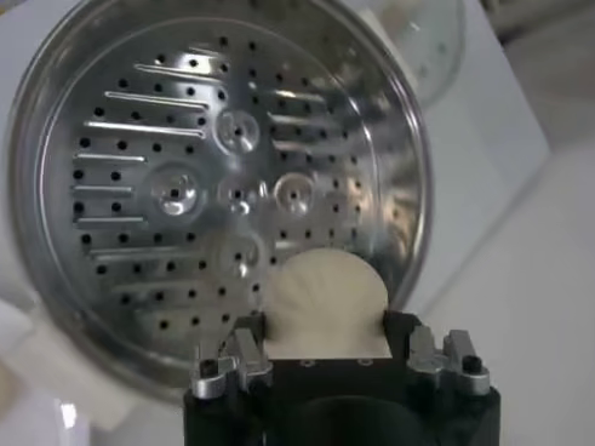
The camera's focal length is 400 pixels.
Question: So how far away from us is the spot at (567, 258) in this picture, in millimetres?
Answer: 513 mm.

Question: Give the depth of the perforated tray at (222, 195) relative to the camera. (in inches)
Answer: Roughly 13.0 in from the viewpoint.

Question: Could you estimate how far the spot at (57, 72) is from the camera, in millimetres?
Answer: About 237 mm from the camera.

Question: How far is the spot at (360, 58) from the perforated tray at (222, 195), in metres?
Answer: Roughly 0.161 m.

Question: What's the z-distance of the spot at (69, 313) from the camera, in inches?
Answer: The camera is 10.1 in from the spot at (69, 313).

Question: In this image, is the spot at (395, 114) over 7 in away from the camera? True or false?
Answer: true

